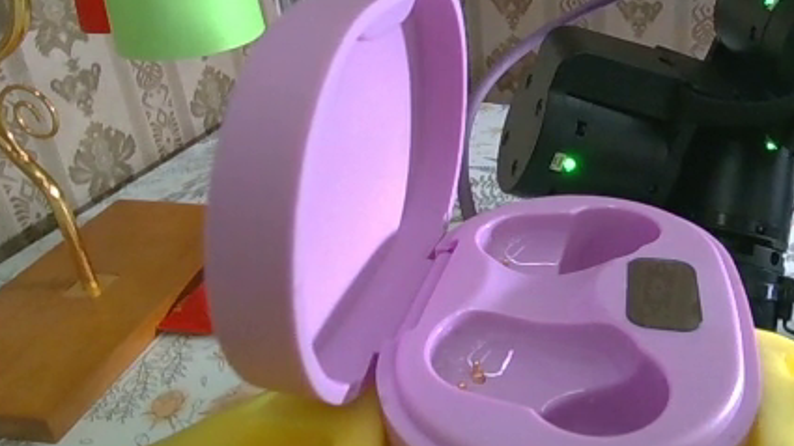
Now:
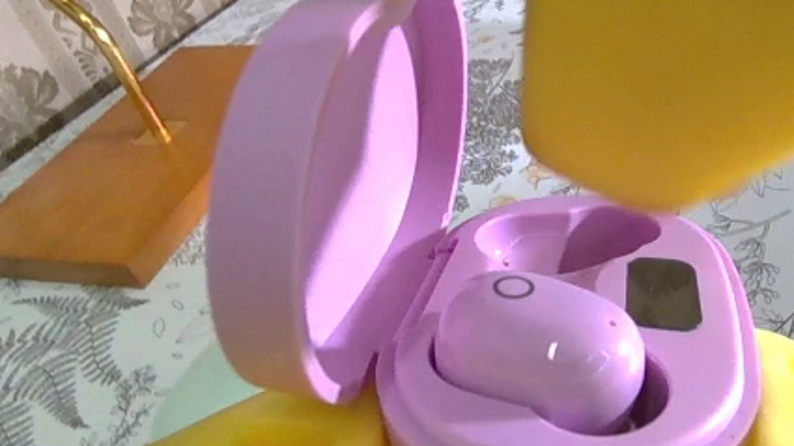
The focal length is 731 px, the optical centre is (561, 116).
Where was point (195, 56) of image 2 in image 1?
[131, 210]
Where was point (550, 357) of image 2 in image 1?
moved
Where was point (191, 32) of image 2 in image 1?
[128, 183]
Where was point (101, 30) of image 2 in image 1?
[54, 187]
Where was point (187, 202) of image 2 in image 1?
[112, 357]
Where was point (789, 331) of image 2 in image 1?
out of view
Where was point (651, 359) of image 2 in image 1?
moved
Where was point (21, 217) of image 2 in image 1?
out of view
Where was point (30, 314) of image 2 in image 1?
out of view
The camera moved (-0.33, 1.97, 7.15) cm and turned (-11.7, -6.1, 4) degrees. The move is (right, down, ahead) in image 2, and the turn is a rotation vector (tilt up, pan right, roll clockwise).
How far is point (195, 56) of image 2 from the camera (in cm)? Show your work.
Same point in image 1: (131, 210)
Lens distortion: small
Corrected for the turn = (131, 210) rotated by (11.7, 6.1, -4) degrees = (235, 84)
Parallax in x = 235 − 195 = 40 px
Pixels from centre = 235 − 561 = -326 px
Depth = (focal length × move right − pixels from centre × move ahead) / parallax = (731 × (-0.33) − (-326) × 7.15) / 40 = (-241.23 − (-2330.9)) / 40 = 2089.67 / 40 = 52.2 cm
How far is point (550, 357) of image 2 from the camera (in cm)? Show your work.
Same point in image 1: it moved, so can't triangulate
Depth ≈ 6.6 cm
